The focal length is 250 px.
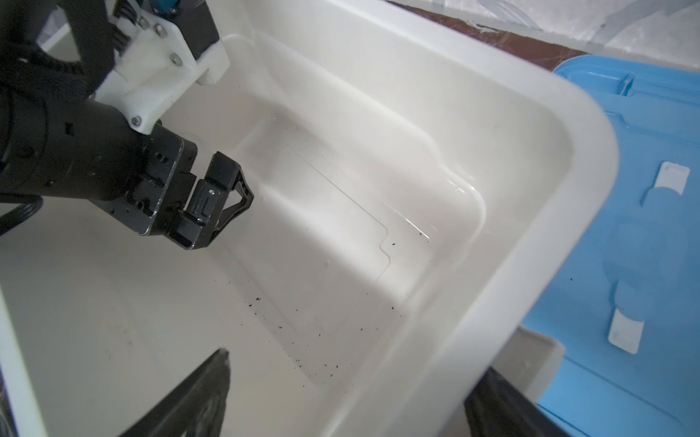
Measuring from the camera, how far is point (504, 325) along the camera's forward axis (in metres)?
0.07

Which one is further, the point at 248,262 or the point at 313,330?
the point at 248,262

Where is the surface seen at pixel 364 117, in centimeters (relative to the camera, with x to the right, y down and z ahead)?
(1.8, -7.4, 19.0)

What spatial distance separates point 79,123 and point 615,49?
506mm

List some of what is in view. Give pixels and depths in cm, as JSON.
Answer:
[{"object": "blue lid", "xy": [624, 227], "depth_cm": 21.6}]

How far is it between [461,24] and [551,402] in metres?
0.40

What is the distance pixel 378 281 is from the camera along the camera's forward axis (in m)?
0.25

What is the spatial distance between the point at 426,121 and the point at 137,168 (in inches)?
7.33

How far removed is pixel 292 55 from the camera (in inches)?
8.13

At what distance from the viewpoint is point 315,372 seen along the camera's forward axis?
9.40 inches

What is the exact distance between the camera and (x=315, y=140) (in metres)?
0.31

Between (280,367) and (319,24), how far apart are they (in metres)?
0.27

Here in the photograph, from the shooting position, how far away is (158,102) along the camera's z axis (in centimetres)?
16.1

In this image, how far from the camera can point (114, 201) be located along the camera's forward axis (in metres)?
0.17

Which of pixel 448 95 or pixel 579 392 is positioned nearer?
pixel 448 95

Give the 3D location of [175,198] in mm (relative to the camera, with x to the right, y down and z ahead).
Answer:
(-113, -14, 169)

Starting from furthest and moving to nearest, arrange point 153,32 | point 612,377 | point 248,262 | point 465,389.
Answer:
point 248,262 > point 612,377 > point 153,32 > point 465,389

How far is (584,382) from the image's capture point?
193mm
